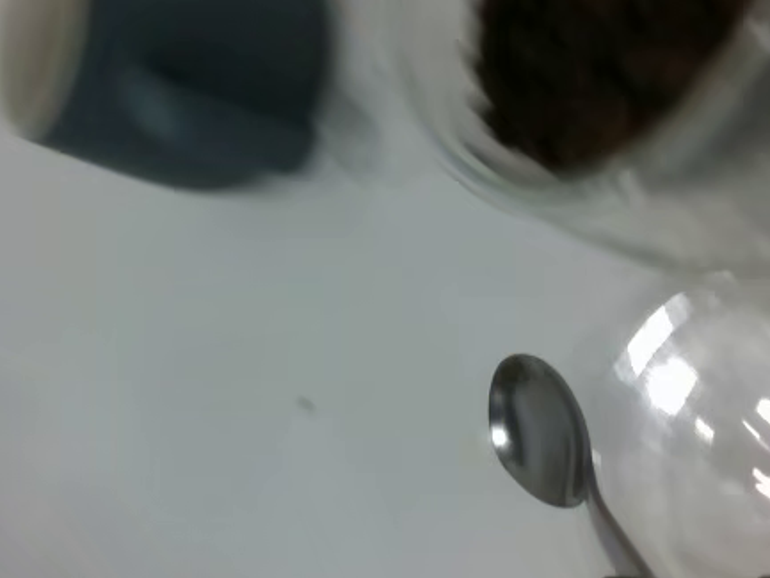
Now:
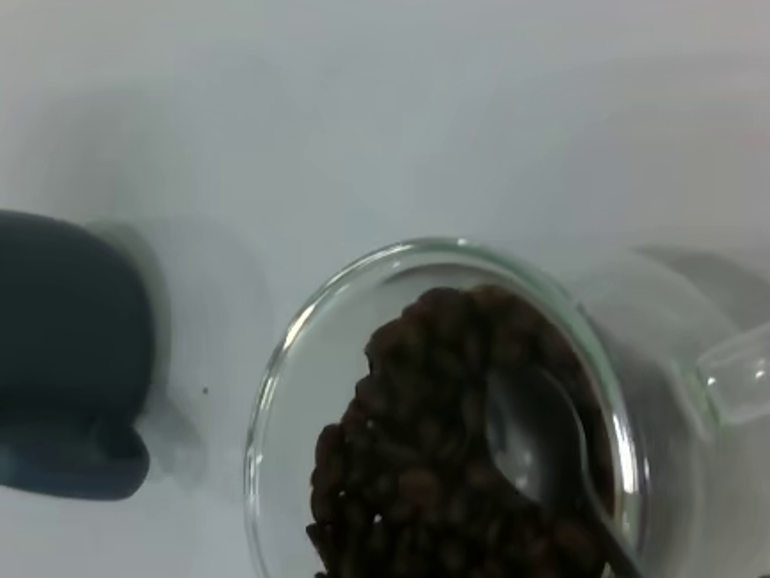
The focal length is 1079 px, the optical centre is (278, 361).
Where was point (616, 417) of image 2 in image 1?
out of view
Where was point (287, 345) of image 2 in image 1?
out of view
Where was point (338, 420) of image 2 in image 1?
out of view
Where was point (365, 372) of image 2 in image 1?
out of view
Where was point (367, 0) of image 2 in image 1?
out of view
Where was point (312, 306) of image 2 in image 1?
out of view
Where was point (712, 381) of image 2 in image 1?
out of view
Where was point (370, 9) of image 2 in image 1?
out of view
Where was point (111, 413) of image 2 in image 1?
[283, 101]
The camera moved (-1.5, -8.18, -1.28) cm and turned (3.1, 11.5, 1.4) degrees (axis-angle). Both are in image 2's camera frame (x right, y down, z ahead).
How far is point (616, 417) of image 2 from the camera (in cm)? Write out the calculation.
Same point in image 1: out of view, so can't triangulate
Estimated depth ≈ 17.5 cm
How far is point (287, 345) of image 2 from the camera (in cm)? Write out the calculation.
Same point in image 1: out of view, so can't triangulate
Estimated depth ≈ 22.4 cm
